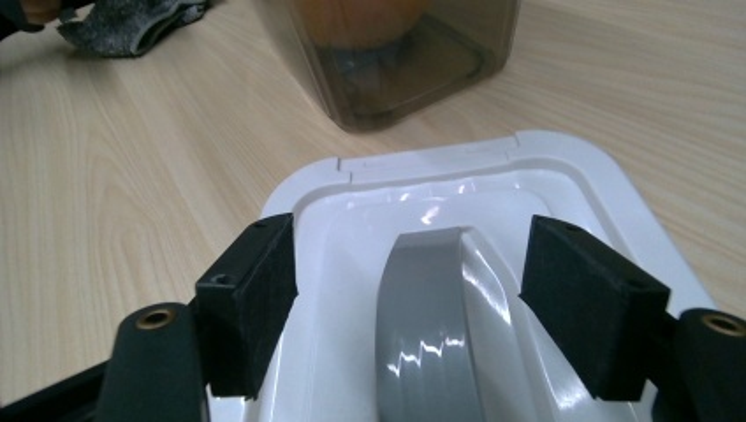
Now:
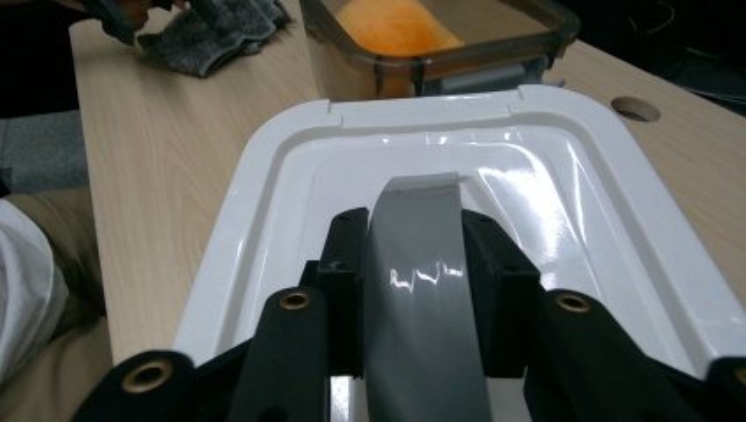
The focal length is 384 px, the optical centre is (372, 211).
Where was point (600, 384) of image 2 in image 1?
on the gripper
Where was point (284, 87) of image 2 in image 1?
[229, 44]
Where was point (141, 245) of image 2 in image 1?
[48, 255]
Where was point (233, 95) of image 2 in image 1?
[171, 66]
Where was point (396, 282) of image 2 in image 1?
moved
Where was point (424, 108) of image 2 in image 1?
moved
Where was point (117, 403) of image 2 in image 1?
on the gripper
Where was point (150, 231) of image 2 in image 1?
[61, 236]
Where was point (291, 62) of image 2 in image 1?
[237, 19]
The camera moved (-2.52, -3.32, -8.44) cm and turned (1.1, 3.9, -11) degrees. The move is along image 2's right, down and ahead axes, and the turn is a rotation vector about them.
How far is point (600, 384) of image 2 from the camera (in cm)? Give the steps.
In image 1: it moves with the camera, so can't triangulate
Depth by eye ≈ 5.0 cm
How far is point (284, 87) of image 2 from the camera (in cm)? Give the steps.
In image 1: (229, 44)
Lens distortion: small
Corrected for the turn = (229, 44) rotated by (-1.1, -3.9, 11) degrees = (235, 22)
Shift in y = 22 − 87 = -65 px
Pixels from centre = 22 − 211 = -189 px
Depth = (focal length × move down − pixels from centre × move ahead) ÷ shift = (384 × (-3.32) − (-189) × (-8.44)) ÷ (-65) = (-1274.88 − 1595.16) ÷ (-65) = -2870.04 ÷ (-65) = 44.2 cm
